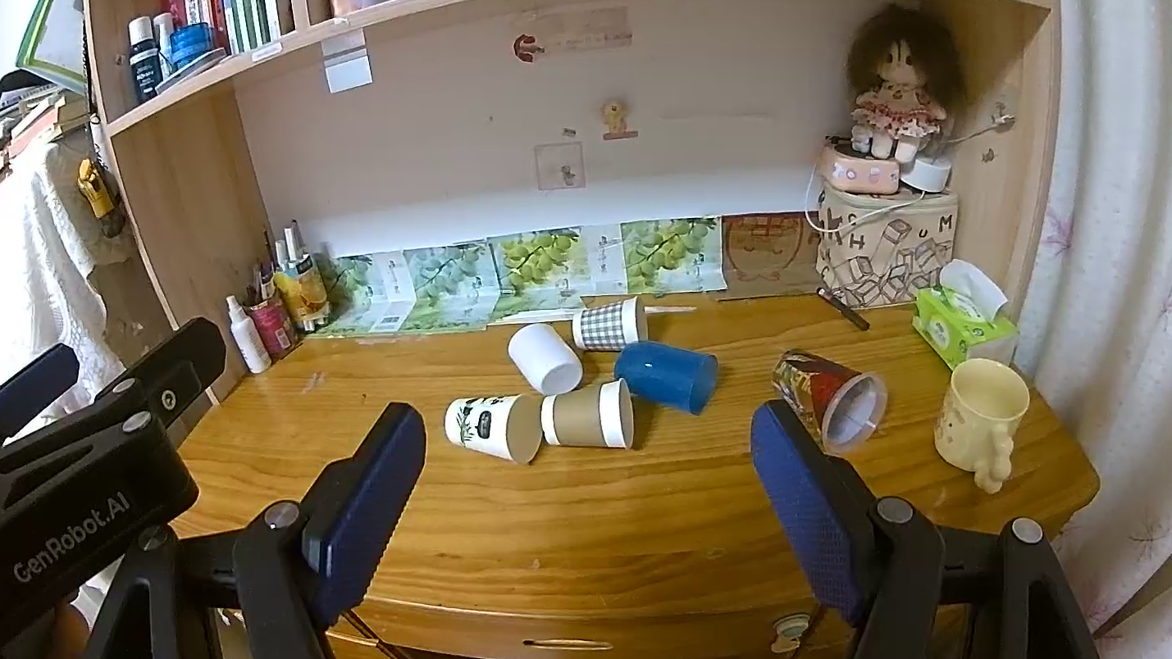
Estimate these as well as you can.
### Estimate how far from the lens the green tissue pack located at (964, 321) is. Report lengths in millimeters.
478 mm

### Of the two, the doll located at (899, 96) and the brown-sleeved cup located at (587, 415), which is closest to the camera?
The brown-sleeved cup

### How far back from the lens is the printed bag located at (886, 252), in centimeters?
60.6 cm

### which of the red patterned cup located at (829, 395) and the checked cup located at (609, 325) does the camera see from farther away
The checked cup

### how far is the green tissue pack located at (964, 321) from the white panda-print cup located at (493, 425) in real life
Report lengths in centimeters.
54.3 cm

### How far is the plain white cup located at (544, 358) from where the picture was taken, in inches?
22.6 in

